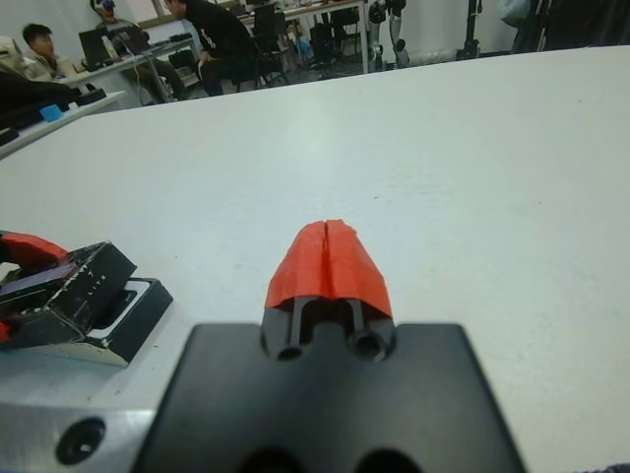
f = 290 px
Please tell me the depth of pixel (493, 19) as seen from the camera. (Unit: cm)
I'd estimate 227.9 cm.
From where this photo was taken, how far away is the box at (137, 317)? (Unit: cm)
17.4 cm.
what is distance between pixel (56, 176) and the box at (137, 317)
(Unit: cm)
They're about 48.3 cm apart.
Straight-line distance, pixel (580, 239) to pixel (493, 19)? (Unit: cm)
Somewhere around 304.5 cm.
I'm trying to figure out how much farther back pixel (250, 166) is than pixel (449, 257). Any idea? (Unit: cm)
Something like 17.5 cm.
